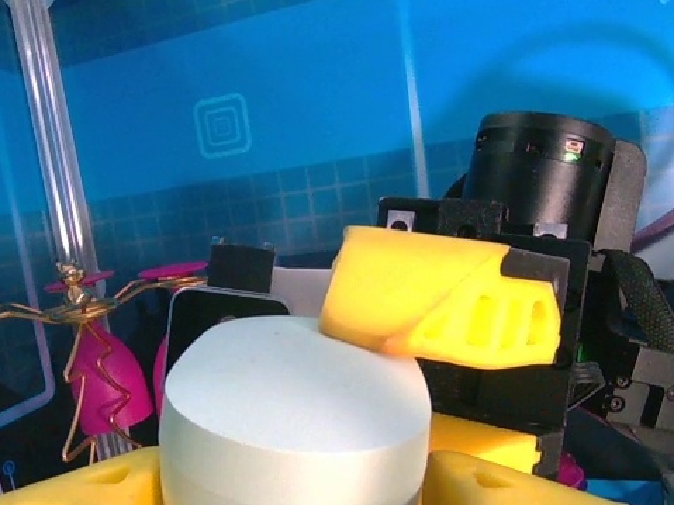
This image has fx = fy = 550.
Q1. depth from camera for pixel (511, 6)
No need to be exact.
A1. 0.62 m

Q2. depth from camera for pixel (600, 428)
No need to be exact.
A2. 0.64 m

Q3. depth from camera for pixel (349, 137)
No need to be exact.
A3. 0.68 m

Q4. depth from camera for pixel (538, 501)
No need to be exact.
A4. 0.07 m

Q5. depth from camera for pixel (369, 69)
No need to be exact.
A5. 0.66 m

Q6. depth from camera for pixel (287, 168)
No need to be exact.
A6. 0.70 m

